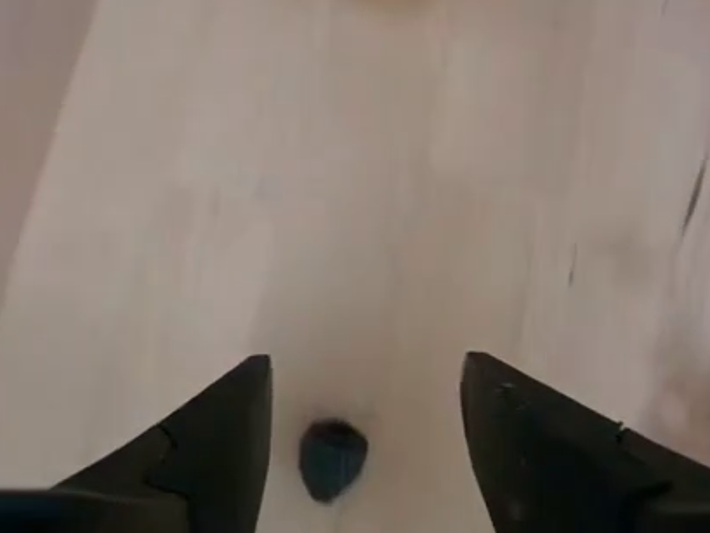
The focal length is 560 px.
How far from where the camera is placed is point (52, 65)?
0.208 metres

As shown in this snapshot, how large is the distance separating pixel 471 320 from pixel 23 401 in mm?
164

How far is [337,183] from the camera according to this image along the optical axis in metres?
0.211

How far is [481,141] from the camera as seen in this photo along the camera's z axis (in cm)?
21.8

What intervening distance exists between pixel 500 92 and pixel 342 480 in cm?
15.4

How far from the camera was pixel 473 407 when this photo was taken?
10.2 centimetres

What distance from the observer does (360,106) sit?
0.709 ft

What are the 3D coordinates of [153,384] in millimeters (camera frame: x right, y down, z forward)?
(-72, 42, 194)

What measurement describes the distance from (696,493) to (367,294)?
14.8 centimetres

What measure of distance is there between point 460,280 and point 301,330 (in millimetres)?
61

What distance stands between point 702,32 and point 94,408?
10.64 inches

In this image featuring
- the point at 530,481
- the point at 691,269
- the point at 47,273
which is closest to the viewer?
the point at 530,481

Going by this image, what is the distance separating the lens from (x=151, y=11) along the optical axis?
214 millimetres

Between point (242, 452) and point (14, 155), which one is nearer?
point (242, 452)

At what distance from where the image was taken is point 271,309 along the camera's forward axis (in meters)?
0.202

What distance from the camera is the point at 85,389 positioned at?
191 millimetres

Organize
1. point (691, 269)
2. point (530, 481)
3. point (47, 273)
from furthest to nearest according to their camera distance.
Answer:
point (691, 269), point (47, 273), point (530, 481)

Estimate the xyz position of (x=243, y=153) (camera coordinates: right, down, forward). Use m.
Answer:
(-0.042, -0.042, 0.209)

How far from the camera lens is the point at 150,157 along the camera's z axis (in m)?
0.206

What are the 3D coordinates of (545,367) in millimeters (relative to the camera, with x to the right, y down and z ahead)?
(68, 36, 208)

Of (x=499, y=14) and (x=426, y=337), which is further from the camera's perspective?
(x=499, y=14)

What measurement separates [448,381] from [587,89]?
124 mm

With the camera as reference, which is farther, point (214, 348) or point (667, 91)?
point (667, 91)
